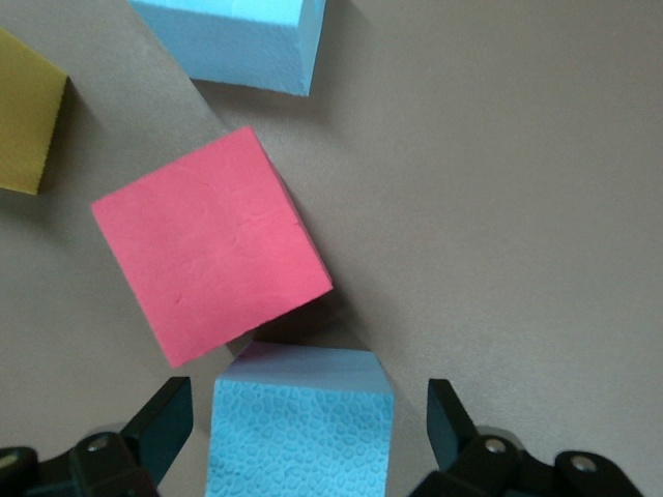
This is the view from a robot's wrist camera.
Question: If someone who confuses left with right were asked to point at the object on the left here, which would they point at, the light blue block seen at (259, 44) or the yellow block seen at (33, 83)?
Answer: the light blue block

Question: Always grabbing the leftmost remaining item in view, which of the light blue block seen at (259, 44) or the yellow block seen at (33, 83) gets picked second?
Answer: the light blue block

